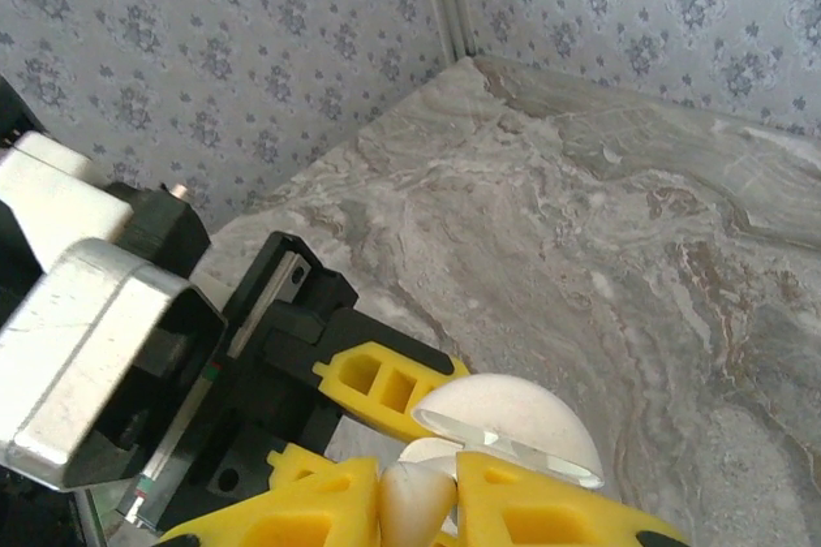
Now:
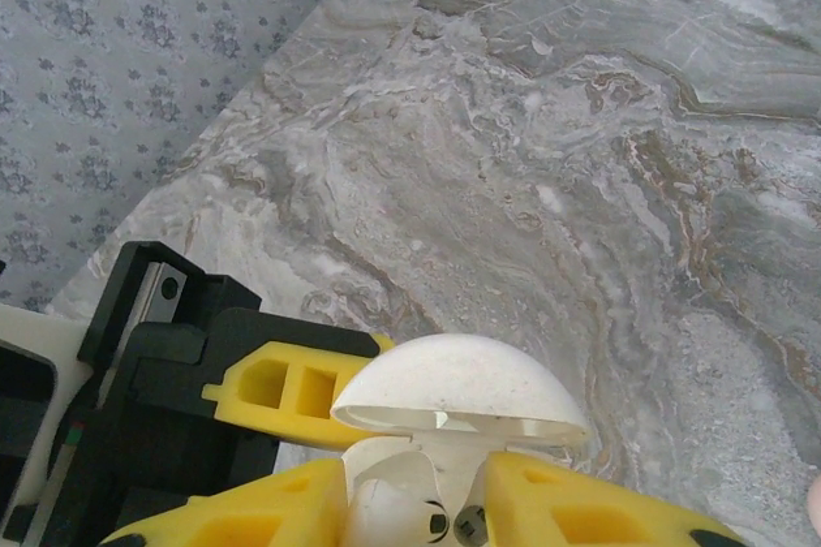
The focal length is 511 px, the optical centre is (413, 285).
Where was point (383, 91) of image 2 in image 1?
[463, 169]
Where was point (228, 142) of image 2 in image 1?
[316, 188]
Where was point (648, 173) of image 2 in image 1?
[696, 278]
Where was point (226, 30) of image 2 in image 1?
[334, 96]
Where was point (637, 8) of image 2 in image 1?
[702, 138]
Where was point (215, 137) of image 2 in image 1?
[305, 182]
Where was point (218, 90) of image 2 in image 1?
[314, 144]
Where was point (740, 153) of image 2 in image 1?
[785, 274]
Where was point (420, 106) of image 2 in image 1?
[494, 186]
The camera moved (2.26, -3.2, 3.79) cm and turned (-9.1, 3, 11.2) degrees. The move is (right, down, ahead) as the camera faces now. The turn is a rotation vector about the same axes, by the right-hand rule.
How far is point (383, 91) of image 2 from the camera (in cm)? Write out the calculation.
Match in image 1: (463, 169)
Lens distortion: small
Without the rotation = (463, 169) rotated by (9.1, -3, -11.2) degrees = (405, 75)
Shift in x = 405 - 383 = 22 px
Pixels from centre = 405 - 413 = -8 px
Depth = (focal length * move right - pixels from centre * move ahead) / shift = (511 * 2.26 - (-8) * 3.79) / 22 = (1154.86 - (-30.32)) / 22 = 1185.18 / 22 = 53.9 cm
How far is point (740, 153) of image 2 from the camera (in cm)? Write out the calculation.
Match in image 1: (785, 274)
Lens distortion: small
Without the rotation = (785, 274) rotated by (9.1, -3, -11.2) degrees = (738, 125)
Shift in y = 125 - 153 = -28 px
Pixels from centre = 125 - 285 = -160 px
Depth = (focal length * move down - pixels from centre * move ahead) / shift = (511 * (-3.2) - (-160) * 3.79) / (-28) = (-1635.2 - (-606.4)) / (-28) = -1028.8 / (-28) = 36.7 cm
